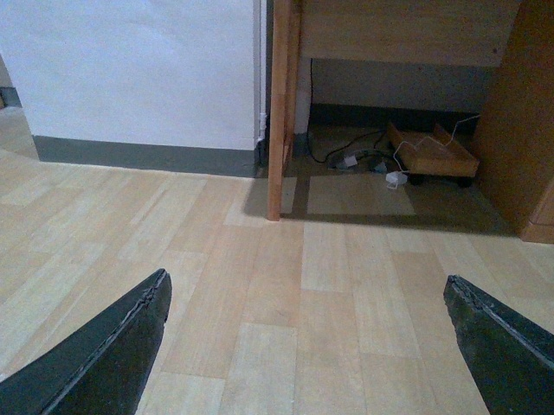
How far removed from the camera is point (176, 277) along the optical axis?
0.86m

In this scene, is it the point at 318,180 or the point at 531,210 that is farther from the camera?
the point at 318,180

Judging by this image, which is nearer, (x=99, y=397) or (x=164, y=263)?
(x=99, y=397)

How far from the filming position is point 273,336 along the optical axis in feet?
2.35

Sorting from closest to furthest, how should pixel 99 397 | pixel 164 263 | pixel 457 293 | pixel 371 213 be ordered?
pixel 99 397 < pixel 457 293 < pixel 164 263 < pixel 371 213

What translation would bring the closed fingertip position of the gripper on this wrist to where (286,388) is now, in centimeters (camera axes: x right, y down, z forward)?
(0.8, 29.7, 51.9)

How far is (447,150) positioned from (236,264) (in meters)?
1.05

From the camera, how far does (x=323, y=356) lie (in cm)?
67.9

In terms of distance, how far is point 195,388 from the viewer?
0.62 m

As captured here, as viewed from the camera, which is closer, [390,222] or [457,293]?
[457,293]

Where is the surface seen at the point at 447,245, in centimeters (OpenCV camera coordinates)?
(50.6, 10.0, 101.6)

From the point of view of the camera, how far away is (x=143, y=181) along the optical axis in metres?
1.28

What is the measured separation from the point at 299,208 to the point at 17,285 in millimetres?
800

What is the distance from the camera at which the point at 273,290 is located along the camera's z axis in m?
0.83

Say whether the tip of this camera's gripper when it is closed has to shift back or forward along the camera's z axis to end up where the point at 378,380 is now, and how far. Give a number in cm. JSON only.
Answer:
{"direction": "forward", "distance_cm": 53.5}

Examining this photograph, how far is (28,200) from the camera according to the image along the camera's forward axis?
3.712 feet

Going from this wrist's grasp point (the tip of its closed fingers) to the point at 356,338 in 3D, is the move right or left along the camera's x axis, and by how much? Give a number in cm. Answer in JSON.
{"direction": "right", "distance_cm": 15.7}

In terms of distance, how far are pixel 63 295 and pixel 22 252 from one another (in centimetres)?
23.6

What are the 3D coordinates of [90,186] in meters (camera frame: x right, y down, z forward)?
(-0.670, -0.094, 1.236)

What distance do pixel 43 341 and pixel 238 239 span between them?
1.666ft

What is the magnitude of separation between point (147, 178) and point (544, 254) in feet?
4.34

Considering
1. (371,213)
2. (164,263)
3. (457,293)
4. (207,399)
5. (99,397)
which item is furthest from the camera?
(371,213)

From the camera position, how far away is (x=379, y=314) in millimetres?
778

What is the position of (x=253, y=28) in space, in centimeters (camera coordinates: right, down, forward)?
(-7.1, -55.2, 103.2)

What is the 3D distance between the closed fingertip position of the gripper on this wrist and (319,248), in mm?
890

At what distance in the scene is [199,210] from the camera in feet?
3.70

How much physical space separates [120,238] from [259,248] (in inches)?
15.61
